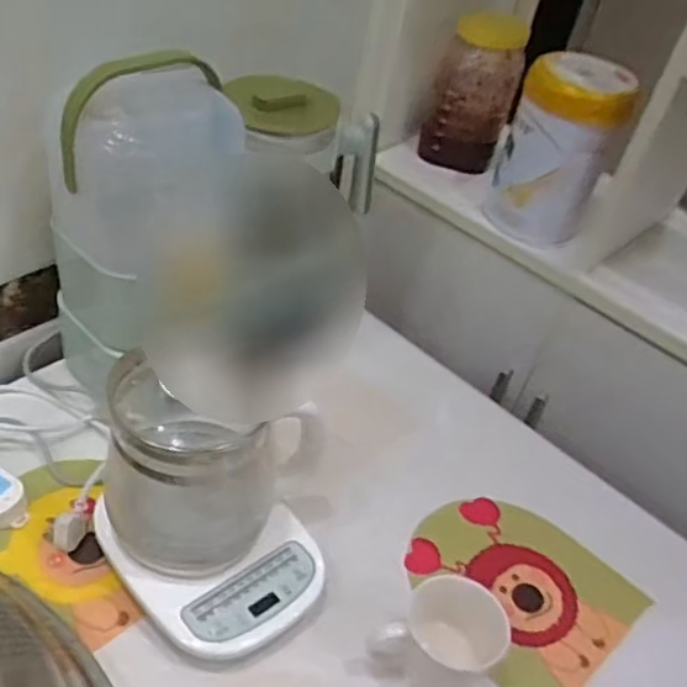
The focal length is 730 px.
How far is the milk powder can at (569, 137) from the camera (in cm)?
90.3
